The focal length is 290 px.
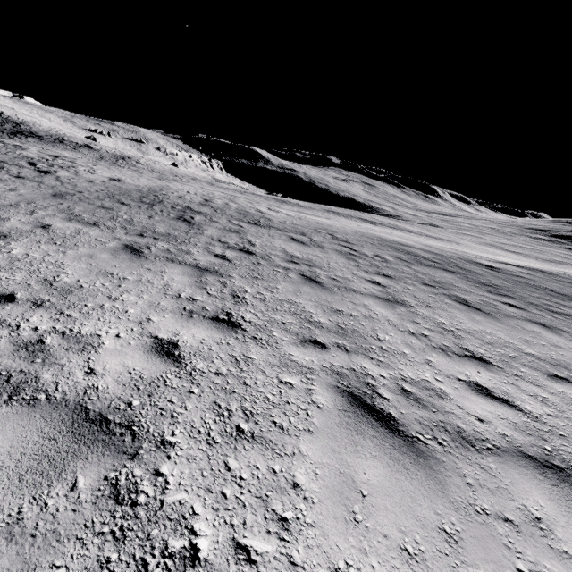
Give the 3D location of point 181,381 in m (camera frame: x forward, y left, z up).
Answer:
(2.86, 1.04, -0.95)

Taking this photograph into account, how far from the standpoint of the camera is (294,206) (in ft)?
170

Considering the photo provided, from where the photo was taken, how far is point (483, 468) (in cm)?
256

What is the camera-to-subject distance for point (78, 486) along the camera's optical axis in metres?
1.77

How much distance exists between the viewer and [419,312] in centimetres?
624

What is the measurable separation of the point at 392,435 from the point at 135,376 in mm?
2542

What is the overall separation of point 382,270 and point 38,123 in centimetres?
10767

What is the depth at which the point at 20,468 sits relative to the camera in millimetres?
1802

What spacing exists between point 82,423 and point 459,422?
360 cm

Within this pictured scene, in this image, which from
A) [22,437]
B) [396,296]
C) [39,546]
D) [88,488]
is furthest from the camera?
[396,296]

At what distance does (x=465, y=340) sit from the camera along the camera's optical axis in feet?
17.4

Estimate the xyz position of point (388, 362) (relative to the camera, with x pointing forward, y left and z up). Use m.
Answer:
(4.07, -1.46, -1.09)

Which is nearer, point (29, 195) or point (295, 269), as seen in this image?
point (295, 269)

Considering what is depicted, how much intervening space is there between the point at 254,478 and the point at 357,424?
1181 millimetres

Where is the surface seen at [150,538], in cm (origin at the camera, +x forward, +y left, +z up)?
(160, 76, -141)

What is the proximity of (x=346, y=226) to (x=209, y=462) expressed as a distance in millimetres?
17987

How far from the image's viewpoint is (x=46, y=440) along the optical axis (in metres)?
2.01

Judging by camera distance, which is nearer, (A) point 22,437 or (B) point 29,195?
(A) point 22,437

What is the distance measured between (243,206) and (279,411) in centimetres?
1491

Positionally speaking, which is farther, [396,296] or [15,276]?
[396,296]

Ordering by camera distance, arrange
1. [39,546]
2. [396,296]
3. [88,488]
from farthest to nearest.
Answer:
[396,296] > [88,488] > [39,546]

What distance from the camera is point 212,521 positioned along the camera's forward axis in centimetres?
174

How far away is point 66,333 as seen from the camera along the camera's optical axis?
321 centimetres
